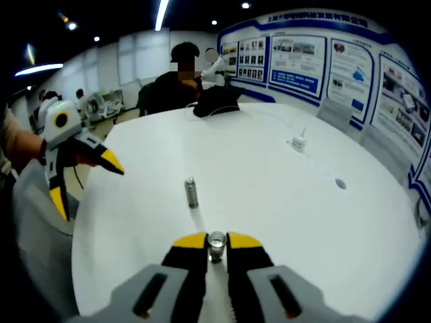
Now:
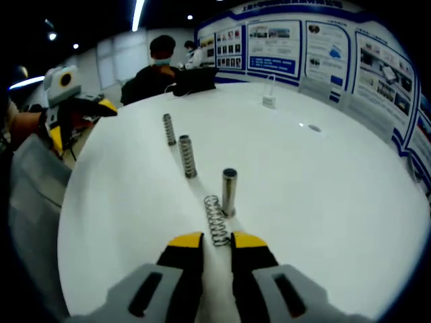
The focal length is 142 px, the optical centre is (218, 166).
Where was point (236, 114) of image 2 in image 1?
[265, 161]
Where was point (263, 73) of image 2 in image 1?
[285, 88]
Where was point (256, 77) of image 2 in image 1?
[277, 92]
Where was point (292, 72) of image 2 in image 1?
[314, 91]
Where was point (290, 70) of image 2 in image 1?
[312, 89]
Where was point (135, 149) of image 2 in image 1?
[150, 200]
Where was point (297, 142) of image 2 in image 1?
[323, 210]
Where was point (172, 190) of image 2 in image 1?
hidden
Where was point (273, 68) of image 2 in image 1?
[295, 85]
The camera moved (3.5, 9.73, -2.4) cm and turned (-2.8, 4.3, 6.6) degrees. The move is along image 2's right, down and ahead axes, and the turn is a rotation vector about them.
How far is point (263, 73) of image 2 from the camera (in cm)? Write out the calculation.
Same point in image 1: (285, 88)
Lens distortion: too large to triangulate
Depth ≈ 208.6 cm
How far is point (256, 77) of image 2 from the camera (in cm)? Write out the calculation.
Same point in image 1: (277, 92)
Lens distortion: too large to triangulate
Depth ≈ 229.0 cm
